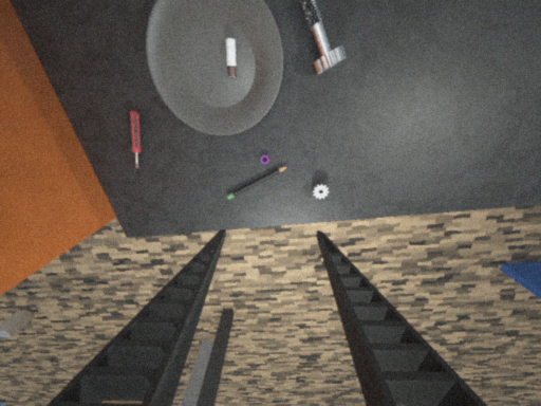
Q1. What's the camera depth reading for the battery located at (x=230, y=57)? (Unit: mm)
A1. 317 millimetres

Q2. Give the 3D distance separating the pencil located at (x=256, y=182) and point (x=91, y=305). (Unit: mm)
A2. 2622 millimetres

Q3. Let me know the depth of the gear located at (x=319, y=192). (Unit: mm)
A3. 409 millimetres

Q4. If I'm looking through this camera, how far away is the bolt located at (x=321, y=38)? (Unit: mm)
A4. 291 millimetres

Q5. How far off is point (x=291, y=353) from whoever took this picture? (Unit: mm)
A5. 2249 millimetres

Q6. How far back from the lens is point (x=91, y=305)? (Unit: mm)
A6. 2026 millimetres

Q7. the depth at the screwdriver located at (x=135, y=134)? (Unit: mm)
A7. 375 millimetres

